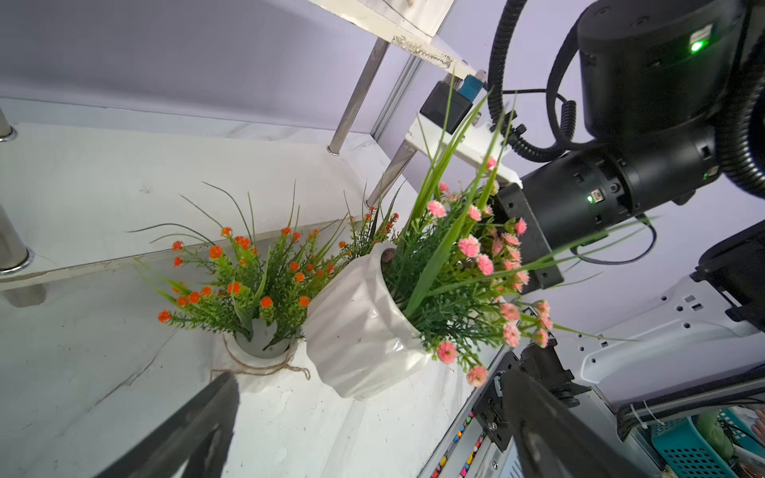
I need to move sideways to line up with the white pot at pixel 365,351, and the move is 7 mm to the left.
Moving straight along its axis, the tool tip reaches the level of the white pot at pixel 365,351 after 62 mm.
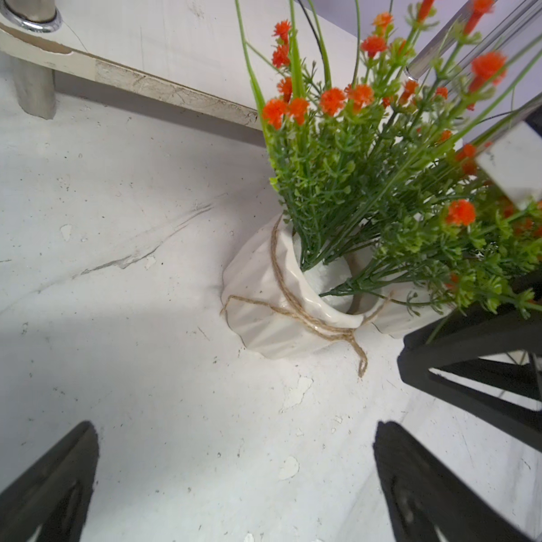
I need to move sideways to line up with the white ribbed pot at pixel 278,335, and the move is 23 mm to the right.
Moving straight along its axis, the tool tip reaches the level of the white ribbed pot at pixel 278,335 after 93 mm.
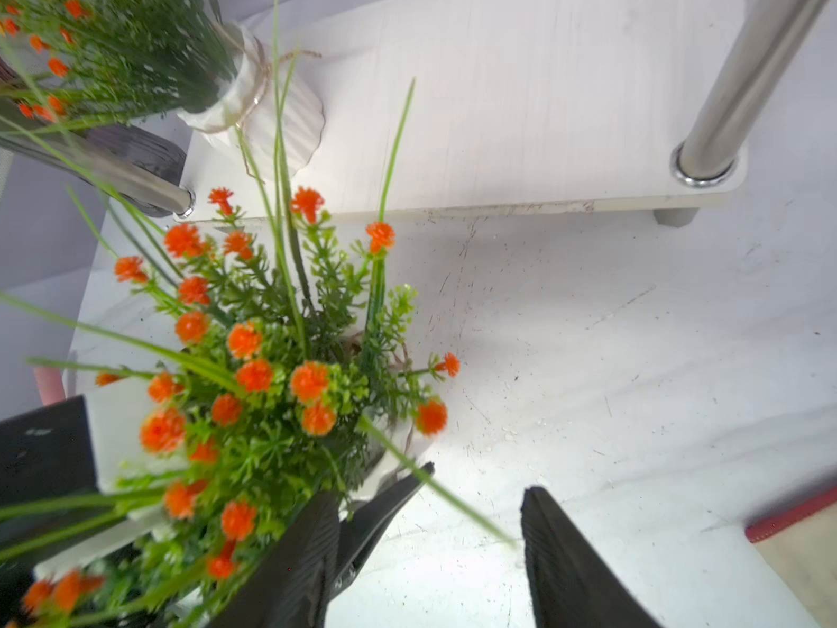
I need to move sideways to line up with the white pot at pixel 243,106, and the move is 146 mm to the left.
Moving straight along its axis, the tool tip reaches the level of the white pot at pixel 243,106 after 251 mm.
